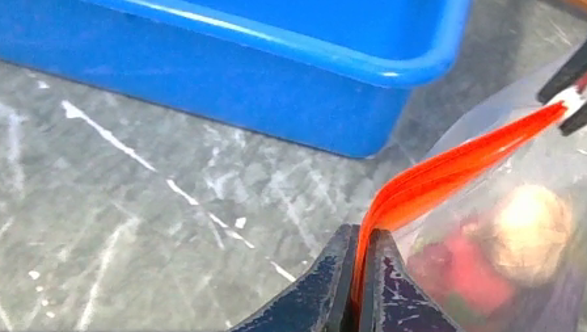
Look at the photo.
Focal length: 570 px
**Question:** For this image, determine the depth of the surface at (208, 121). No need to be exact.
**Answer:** approx. 46 cm

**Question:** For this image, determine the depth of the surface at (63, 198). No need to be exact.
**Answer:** approx. 42 cm

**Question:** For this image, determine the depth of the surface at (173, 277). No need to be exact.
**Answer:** approx. 38 cm

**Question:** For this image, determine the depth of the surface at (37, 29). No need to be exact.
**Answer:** approx. 42 cm

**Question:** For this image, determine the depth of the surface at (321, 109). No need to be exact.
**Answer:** approx. 39 cm

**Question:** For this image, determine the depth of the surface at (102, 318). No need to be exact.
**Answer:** approx. 36 cm

